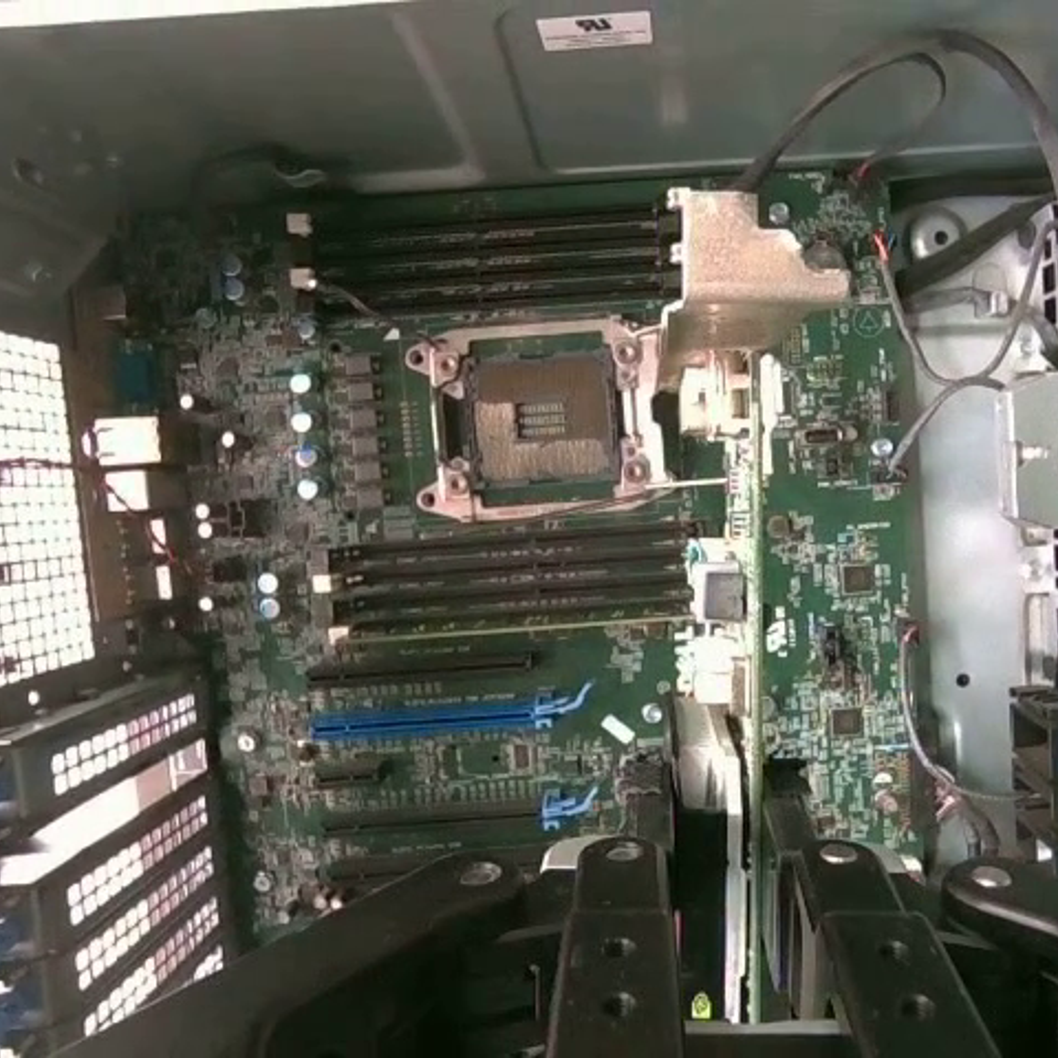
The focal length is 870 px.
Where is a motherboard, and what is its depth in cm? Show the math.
Pixel: (479, 549)
Edges: (188, 582), (903, 485)
Span in the image = √((903 - 188)² + (582 - 485)²) = 722 px
Real span ≈ 28.6 cm
Depth = focal length · real span / span in the image = 870 · 28.6 / 722 = 34.5 cm
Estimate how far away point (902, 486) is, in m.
0.350
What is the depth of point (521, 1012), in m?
0.100
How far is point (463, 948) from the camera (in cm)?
9.6
